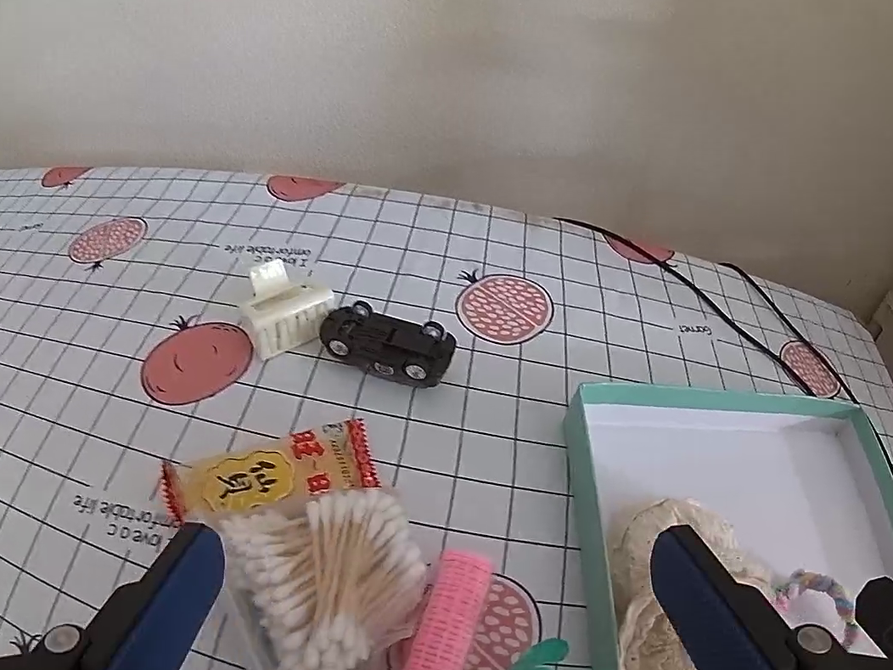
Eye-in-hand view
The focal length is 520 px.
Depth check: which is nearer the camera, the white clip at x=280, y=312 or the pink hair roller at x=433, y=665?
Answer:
The pink hair roller is closest.
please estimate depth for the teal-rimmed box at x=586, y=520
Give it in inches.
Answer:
That's 9.1in.
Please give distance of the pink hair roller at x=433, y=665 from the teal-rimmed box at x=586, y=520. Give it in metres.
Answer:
The distance is about 0.100m.
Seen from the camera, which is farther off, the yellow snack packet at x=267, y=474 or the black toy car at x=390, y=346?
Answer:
Probably the black toy car.
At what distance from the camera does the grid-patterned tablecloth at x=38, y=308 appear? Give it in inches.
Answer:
Roughly 12.0in from the viewpoint.
